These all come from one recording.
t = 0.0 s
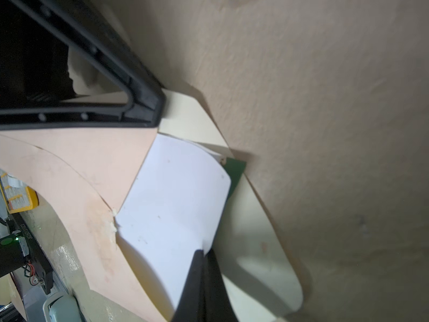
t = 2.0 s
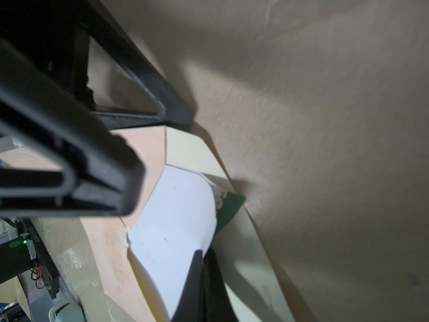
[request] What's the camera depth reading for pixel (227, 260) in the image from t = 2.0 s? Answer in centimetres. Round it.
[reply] 9
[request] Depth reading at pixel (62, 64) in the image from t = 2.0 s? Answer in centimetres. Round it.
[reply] 8
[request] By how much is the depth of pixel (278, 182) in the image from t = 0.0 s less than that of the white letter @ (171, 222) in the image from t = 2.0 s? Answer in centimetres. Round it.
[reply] 3
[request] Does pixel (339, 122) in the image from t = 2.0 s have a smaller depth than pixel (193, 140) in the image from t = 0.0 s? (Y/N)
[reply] Y
